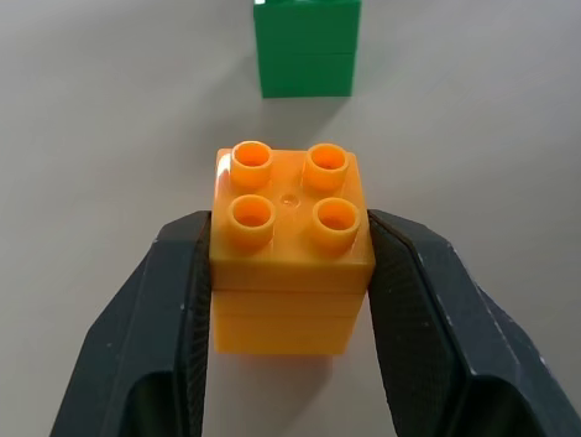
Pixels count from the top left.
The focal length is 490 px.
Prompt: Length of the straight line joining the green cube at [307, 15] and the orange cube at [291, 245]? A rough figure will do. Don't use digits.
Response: eight centimetres

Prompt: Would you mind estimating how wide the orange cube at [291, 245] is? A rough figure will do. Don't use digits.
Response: three centimetres

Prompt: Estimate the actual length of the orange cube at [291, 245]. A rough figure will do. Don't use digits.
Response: five centimetres

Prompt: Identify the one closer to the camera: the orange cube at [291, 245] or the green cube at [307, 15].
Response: the orange cube

